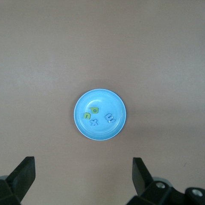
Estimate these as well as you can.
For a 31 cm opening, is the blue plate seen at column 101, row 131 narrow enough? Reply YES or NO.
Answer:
YES
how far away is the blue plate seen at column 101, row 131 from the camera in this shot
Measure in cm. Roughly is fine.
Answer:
66
